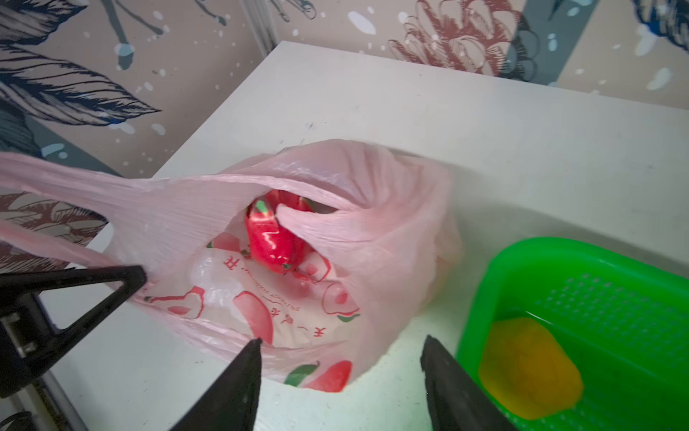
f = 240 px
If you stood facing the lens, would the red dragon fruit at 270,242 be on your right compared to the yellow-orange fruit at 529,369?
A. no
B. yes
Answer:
B.
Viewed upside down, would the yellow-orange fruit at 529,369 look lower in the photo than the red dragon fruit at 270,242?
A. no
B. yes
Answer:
A.
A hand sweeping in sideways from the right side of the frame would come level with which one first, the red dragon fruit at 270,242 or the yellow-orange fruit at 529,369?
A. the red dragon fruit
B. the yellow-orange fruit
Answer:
B.
